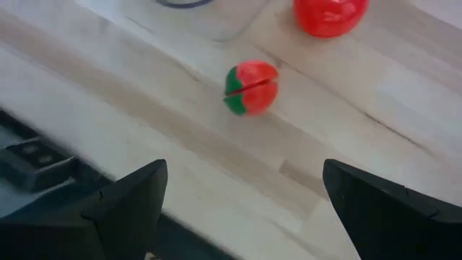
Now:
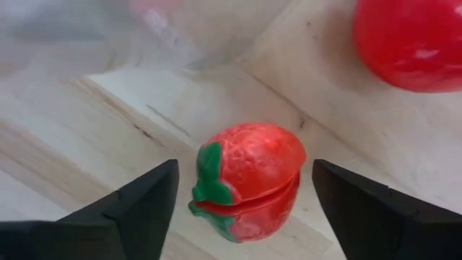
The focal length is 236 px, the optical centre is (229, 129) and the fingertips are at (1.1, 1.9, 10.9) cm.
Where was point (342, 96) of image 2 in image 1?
[297, 49]
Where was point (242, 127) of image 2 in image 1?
[245, 61]
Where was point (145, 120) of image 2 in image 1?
[197, 73]
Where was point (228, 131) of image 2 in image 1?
[239, 64]
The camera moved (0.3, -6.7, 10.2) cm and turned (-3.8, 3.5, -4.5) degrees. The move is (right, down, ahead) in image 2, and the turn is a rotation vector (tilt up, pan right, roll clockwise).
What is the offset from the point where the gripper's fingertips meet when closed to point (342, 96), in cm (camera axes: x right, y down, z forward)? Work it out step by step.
In image 1: (297, 49)
Lens distortion: small
Corrected for the turn = (297, 49) rotated by (3.8, -3.5, 4.5) degrees = (290, 38)
Disparity in y = 38 − 96 = -58 px
Pixels from centre = 38 − 129 = -91 px
Depth = (focal length × move down − pixels from centre × move ahead) / disparity = (236 × (-6.7) − (-91) × 10.2) / (-58) = (-1581.2 − (-928.2)) / (-58) = -653 / (-58) = 11.3 cm
Right of the camera = (x − centre x) × depth / focal length = (342 − 229) × 11.3 / 236 = 5.4 cm
Down from the camera = (y − centre y) × depth / focal length = (96 − 129) × 11.3 / 236 = -1.6 cm
From the fingertips = (right, down, depth) − fingertips = (5.4, -1.6, 11.3) − (1.1, 1.9, 10.9) = (4.3, -3.5, 0.4) cm
Between the fingers? no
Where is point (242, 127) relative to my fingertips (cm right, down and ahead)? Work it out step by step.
In image 1: (245, 61)
Lens distortion: small
Corrected for the turn = (245, 61) rotated by (3.8, -3.5, 4.5) degrees = (237, 45)
Disparity in y = 45 − 127 = -82 px
Pixels from centre = 45 − 129 = -84 px
Depth = (focal length × move down − pixels from centre × move ahead) / disparity = (236 × (-6.7) − (-84) × 10.2) / (-82) = (-1581.2 − (-856.8)) / (-82) = -724.4 / (-82) = 8.8 cm
Right of the camera = (x − centre x) × depth / focal length = (242 − 229) × 8.8 / 236 = 0.5 cm
Down from the camera = (y − centre y) × depth / focal length = (127 − 129) × 8.8 / 236 = -0.1 cm
From the fingertips = (right, down, depth) − fingertips = (0.5, -0.1, 8.8) − (1.1, 1.9, 10.9) = (-0.6, -2.0, -2.1) cm
Between the fingers? no
